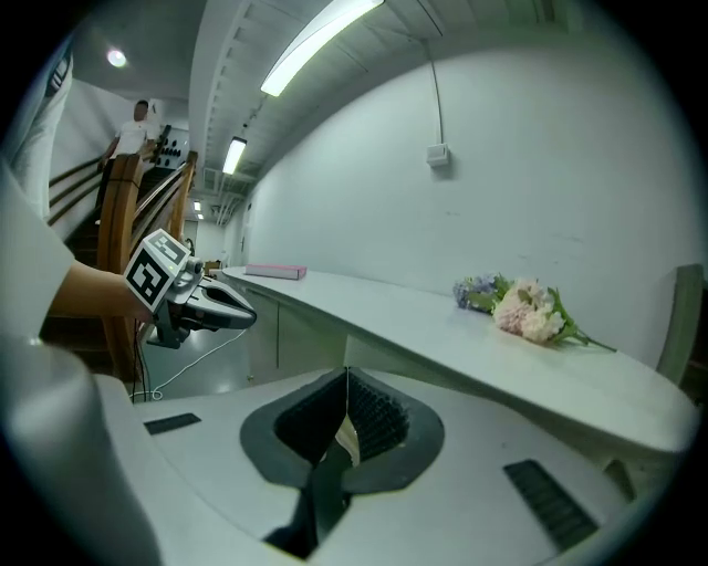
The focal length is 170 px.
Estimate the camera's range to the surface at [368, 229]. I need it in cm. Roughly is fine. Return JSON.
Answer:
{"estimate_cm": 83}
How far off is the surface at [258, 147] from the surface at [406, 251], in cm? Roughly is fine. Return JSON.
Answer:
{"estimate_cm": 290}
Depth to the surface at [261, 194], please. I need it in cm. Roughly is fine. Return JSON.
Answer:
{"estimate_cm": 222}
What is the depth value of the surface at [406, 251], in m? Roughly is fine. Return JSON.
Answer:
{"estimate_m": 0.69}
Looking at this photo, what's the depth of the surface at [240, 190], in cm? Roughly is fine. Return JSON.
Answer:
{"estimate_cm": 308}
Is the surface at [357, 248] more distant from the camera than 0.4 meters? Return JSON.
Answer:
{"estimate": true}
